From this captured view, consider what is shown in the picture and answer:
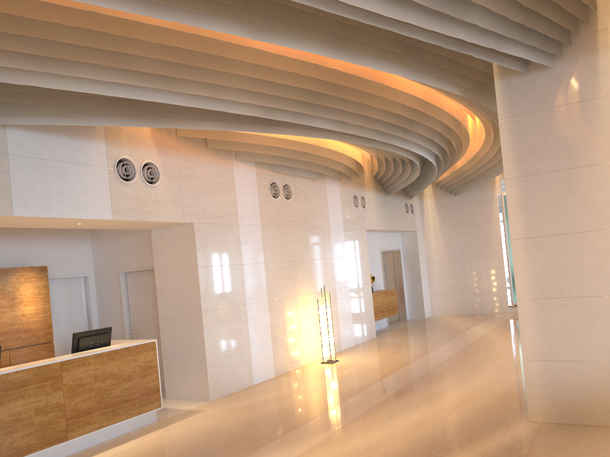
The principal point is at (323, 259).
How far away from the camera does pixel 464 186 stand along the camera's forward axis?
14359 mm

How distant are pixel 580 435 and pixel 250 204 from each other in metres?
5.93

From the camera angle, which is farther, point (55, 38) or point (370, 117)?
point (370, 117)

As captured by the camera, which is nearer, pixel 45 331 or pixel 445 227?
pixel 45 331

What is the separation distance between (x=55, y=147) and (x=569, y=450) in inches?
237

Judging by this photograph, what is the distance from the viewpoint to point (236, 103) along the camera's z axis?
5.65 meters

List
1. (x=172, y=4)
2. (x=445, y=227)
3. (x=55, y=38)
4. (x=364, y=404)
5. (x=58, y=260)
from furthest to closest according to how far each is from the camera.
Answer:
(x=445, y=227) > (x=58, y=260) > (x=364, y=404) > (x=55, y=38) > (x=172, y=4)

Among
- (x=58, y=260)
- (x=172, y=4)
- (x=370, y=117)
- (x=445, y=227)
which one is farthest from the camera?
(x=445, y=227)

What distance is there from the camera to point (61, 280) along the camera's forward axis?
28.6 feet

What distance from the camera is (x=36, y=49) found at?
4.18 meters

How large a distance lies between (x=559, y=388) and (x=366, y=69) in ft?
13.3

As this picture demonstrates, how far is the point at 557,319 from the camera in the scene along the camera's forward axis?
5.24m

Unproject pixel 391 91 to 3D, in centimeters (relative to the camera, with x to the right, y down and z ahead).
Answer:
(88, -215, 678)

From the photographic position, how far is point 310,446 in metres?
5.28

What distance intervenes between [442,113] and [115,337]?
21.3 ft

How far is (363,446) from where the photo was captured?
5.14 meters

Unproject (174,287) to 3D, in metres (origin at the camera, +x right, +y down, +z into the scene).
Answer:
(-2.22, 0.43, 7.90)

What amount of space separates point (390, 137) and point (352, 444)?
4507 millimetres

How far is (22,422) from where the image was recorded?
531cm

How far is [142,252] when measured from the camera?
335 inches

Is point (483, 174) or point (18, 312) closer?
point (18, 312)

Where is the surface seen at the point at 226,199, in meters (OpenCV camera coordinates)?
(-1.53, -0.94, 8.34)

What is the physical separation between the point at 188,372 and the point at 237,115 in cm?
386
